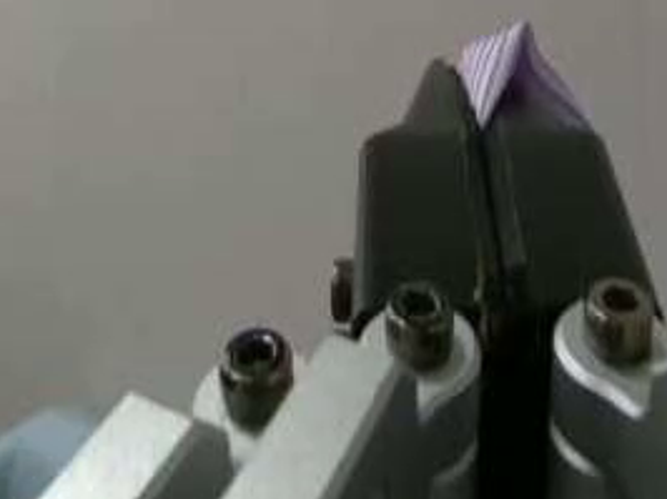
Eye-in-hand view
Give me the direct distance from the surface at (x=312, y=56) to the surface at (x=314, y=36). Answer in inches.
0.6 inches
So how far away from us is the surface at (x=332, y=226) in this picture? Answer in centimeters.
It's about 82.2 centimeters away.
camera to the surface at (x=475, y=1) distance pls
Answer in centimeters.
Somewhere near 64.5 centimeters.
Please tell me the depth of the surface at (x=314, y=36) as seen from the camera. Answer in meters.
Somewhere near 0.817 meters.
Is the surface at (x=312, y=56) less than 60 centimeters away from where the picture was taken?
no
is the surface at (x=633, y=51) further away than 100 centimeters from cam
no
